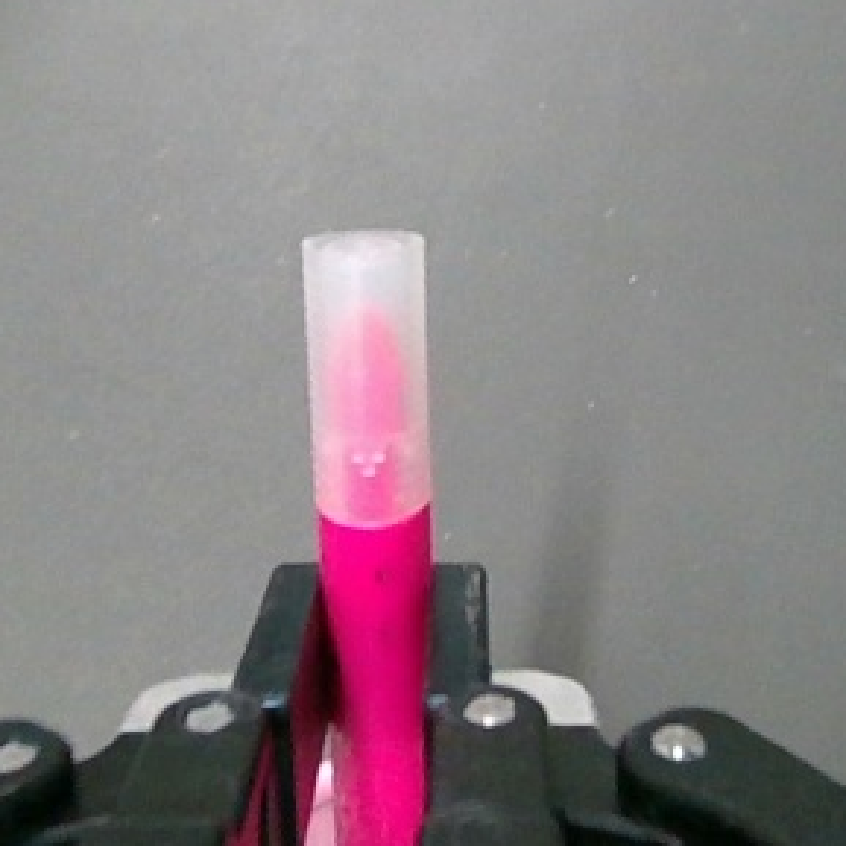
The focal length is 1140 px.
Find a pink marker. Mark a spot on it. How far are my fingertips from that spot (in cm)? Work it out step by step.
Where the fingertips would meet: pixel (382, 684), depth ≈ 16.4 cm
Pink marker: pixel (364, 279), depth ≈ 14.2 cm
Forward = object depth - fingertip depth = 14.2 - 16.4 = -2.2 cm
Right of the fingertips ≈ -0.1 cm
Down from the fingertips ≈ -5.9 cm
Straight-line distance = √(forward² + right² + down²) = √((-2.2)² + (-0.1)² + (-5.9)²) = 6.3 cm
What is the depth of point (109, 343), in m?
0.338
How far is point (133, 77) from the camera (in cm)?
40.7
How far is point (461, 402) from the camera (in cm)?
33.8
